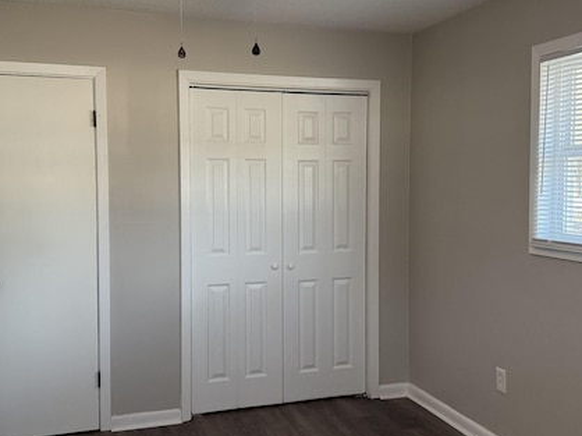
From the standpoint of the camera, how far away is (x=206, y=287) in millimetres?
3497

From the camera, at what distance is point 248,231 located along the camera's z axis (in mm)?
3569

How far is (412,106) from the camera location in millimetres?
3783

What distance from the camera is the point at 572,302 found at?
8.36 ft

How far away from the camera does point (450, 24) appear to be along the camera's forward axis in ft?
11.1

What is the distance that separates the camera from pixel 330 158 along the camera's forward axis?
371 centimetres

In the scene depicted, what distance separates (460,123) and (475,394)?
1556 mm

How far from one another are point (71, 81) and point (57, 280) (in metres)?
1.12

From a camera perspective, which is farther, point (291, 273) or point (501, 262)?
point (291, 273)

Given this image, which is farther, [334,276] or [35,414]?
[334,276]

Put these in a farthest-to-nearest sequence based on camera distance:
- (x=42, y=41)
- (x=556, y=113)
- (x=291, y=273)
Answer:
(x=291, y=273), (x=42, y=41), (x=556, y=113)

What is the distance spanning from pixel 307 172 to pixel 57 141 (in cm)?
151

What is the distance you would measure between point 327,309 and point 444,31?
1.92 metres

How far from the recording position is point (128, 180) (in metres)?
3.27

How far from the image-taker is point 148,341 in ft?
11.0

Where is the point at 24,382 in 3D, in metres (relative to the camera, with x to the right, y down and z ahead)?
(-1.48, 0.91, 3.15)

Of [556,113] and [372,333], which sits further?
[372,333]

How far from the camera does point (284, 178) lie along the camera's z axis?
3614 mm

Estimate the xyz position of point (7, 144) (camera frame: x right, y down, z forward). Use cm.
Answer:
(-154, -40, 305)

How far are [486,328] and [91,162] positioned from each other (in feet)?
7.85

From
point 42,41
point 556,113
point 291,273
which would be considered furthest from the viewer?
point 291,273

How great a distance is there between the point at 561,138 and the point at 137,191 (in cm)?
226

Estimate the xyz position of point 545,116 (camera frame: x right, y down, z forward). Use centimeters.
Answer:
(120, -48, 267)
